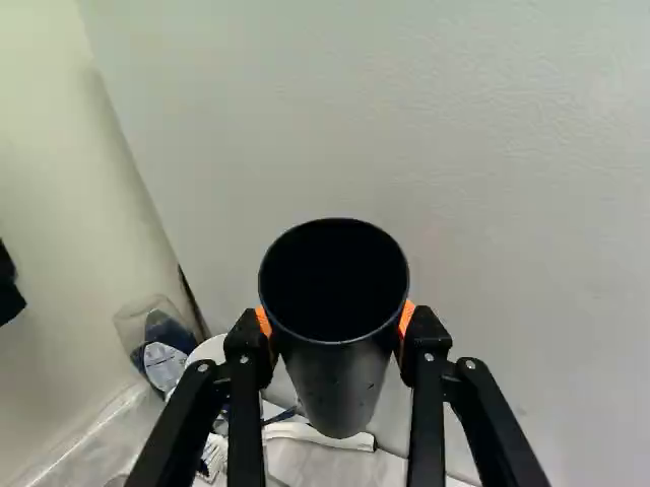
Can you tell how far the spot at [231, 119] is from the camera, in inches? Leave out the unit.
9.6
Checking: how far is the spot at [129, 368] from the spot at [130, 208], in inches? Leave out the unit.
10.7
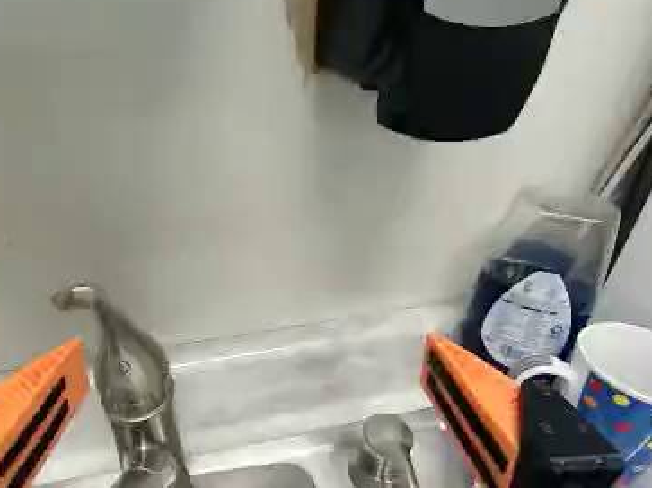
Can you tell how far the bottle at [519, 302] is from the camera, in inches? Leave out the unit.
15.9
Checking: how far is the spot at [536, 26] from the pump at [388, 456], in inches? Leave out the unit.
12.5
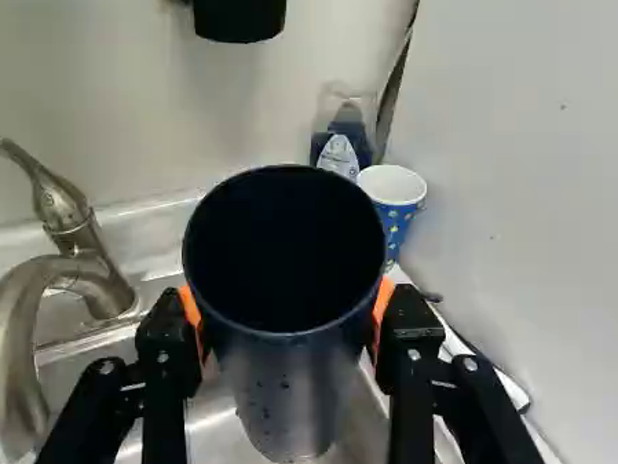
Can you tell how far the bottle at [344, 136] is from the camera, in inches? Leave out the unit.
17.0
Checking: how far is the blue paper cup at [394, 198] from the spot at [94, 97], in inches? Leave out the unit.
15.0
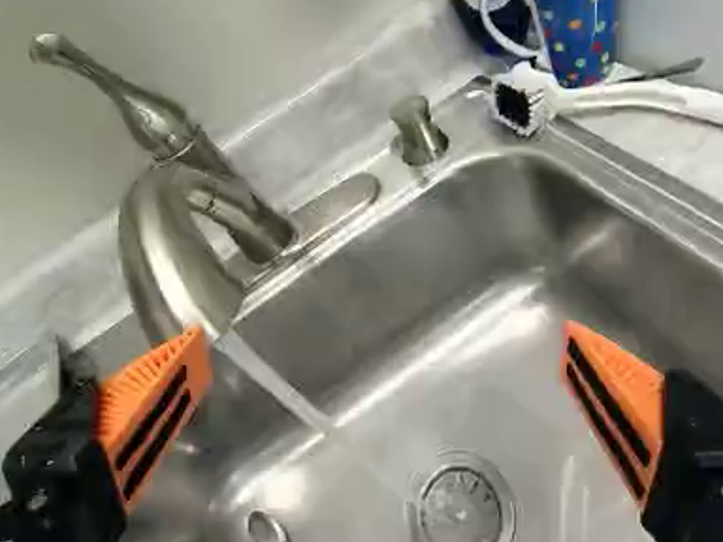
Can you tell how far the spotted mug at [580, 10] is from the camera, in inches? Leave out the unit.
14.4
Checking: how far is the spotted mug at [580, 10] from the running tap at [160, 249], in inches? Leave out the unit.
15.3
